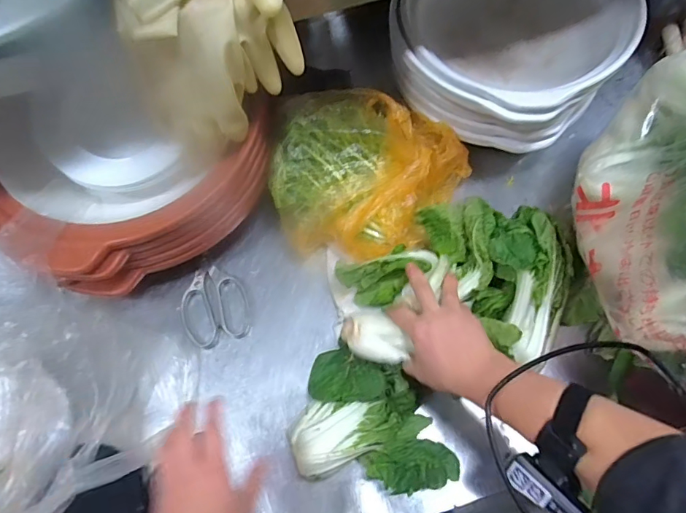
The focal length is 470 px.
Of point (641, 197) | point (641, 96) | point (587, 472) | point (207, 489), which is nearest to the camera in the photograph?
point (587, 472)

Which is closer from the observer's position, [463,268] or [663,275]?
[663,275]

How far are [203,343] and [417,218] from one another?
0.336 meters

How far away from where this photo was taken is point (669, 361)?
439mm

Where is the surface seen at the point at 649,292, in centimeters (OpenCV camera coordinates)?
(27.9, 3.3, 43.3)

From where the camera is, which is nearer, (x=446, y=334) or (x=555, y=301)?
(x=446, y=334)

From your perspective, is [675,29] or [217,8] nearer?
[217,8]

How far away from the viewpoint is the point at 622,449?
357 millimetres

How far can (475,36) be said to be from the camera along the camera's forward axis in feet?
2.230

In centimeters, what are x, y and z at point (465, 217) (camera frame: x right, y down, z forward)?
(15.3, -4.9, 59.6)

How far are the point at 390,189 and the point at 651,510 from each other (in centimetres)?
42.1

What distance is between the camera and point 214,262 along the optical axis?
683mm

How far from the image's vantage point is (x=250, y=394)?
0.622m

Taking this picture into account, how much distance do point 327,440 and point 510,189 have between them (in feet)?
1.463

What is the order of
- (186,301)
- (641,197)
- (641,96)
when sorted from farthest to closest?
(186,301) > (641,96) > (641,197)

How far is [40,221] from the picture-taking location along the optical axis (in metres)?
0.572

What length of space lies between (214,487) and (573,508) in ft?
1.001

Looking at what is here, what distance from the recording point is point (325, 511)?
557mm

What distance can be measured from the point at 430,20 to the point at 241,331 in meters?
0.511

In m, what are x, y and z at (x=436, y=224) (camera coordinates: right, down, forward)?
(0.124, -0.043, 0.626)

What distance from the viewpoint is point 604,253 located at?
1.586 feet

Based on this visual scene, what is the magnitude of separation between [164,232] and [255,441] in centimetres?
29.1

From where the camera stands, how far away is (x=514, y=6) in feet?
2.221
